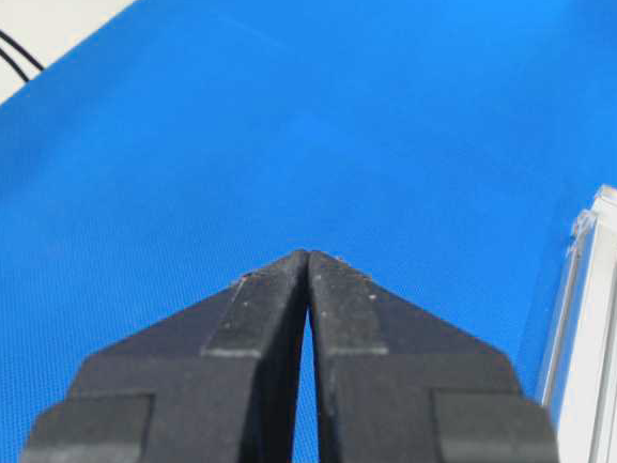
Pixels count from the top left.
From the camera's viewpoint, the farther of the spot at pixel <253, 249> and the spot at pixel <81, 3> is the spot at pixel <81, 3>.
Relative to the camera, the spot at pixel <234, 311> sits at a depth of 10.4 cm.
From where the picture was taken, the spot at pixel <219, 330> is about 9.3 cm away.
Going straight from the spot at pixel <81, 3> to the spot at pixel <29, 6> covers 2.9 cm.
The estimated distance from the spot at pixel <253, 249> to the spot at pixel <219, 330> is 18.7 cm.
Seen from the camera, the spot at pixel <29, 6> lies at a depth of 40.0 cm.
